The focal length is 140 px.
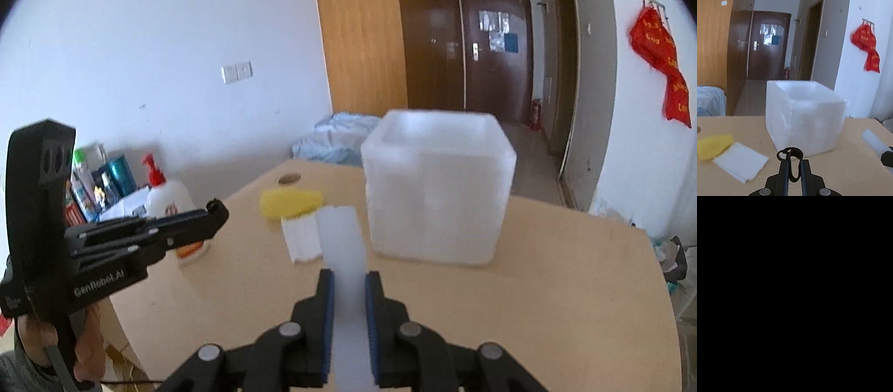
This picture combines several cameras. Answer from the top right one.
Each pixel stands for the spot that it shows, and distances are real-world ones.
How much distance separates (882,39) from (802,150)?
194.7 cm

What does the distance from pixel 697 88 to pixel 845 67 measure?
1719mm

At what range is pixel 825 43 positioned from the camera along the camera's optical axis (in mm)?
1989

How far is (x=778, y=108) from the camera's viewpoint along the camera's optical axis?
32.7cm

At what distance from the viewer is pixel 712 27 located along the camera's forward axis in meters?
1.244

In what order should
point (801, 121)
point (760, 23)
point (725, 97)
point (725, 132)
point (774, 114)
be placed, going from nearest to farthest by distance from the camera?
point (801, 121)
point (774, 114)
point (725, 132)
point (725, 97)
point (760, 23)

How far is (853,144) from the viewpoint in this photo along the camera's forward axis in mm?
441

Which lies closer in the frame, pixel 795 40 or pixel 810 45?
pixel 810 45

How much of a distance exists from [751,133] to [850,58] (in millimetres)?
1537

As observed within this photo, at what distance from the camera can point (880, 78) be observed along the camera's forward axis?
178.6 cm

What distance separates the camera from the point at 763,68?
392.3 cm

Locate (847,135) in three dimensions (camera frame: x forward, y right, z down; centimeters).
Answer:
(49.1, 19.2, 13.3)

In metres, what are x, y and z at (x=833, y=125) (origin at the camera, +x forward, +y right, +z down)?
(0.353, 0.098, 0.068)

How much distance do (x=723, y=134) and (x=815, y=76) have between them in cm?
201.7

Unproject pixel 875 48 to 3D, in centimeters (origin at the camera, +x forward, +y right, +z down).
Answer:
(150.6, 96.2, -65.3)

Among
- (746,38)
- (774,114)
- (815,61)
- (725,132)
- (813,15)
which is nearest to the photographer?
(774,114)

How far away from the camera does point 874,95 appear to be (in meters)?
1.866

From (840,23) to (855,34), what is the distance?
279 millimetres

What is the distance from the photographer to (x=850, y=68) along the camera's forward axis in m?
1.647

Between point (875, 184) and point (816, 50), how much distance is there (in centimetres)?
221.4

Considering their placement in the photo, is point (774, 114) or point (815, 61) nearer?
point (774, 114)

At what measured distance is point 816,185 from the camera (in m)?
0.077

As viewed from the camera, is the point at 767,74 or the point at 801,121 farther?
the point at 767,74
